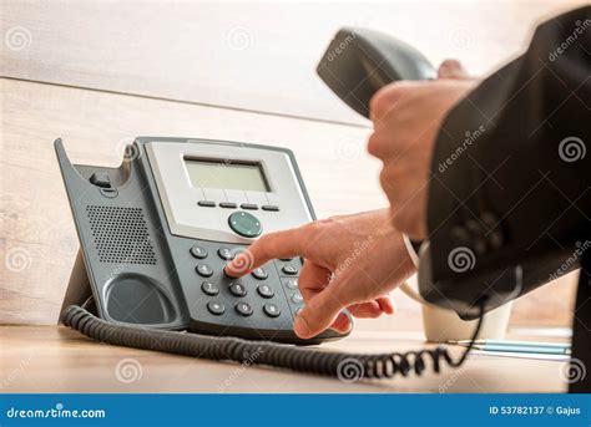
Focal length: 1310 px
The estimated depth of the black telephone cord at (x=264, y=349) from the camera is 0.760 metres.
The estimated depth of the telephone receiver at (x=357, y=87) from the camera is 0.848 metres.
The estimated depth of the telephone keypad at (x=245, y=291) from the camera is 0.888 metres.
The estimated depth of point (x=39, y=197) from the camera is 1.016 metres.
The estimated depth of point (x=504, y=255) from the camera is 0.672 metres.
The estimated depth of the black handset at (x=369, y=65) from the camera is 0.827 metres.
